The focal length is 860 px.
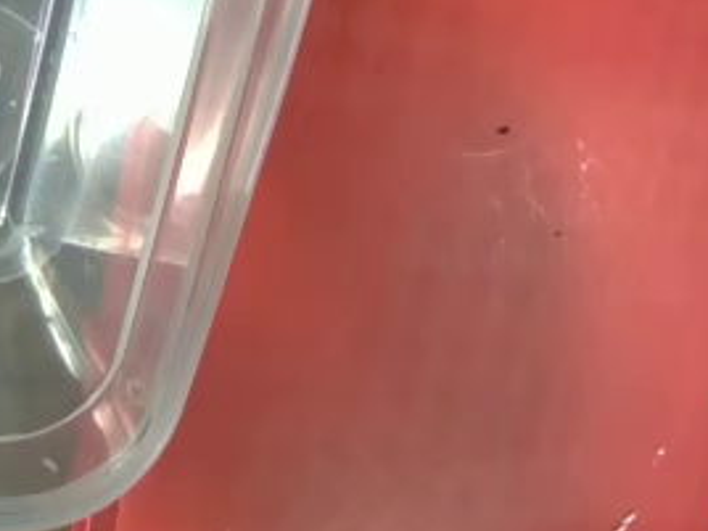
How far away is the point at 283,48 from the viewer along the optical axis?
108 millimetres

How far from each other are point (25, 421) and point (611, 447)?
0.669 feet

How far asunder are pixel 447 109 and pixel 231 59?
5.52 inches

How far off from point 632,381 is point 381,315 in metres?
0.111

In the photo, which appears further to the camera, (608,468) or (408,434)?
(608,468)

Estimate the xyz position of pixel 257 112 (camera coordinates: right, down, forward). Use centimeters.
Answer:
(-1.3, -2.0, 10.9)

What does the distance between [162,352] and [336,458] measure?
0.509ft

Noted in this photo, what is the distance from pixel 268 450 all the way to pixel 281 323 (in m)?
0.039

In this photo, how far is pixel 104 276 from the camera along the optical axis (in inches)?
8.28

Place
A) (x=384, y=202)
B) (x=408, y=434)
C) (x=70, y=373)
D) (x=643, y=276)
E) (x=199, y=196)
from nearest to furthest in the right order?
(x=199, y=196) → (x=70, y=373) → (x=384, y=202) → (x=408, y=434) → (x=643, y=276)

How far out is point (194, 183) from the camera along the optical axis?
0.112 metres

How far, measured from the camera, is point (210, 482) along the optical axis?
24.3 cm

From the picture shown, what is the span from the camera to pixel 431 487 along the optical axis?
0.926 feet

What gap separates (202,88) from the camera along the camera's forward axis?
0.363ft

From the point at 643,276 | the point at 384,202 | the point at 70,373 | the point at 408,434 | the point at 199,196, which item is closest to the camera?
the point at 199,196

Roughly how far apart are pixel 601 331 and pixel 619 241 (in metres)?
0.032

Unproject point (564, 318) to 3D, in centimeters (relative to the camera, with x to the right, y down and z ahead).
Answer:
(6.8, 1.7, 28.6)

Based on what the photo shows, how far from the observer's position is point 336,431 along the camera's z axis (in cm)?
25.8

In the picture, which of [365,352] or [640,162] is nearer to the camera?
[365,352]

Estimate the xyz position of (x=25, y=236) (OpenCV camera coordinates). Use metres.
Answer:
(-0.077, -0.007, 0.198)

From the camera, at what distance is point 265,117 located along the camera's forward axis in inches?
4.33

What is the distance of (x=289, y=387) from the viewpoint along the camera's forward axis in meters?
0.245

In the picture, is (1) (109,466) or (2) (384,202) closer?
(1) (109,466)
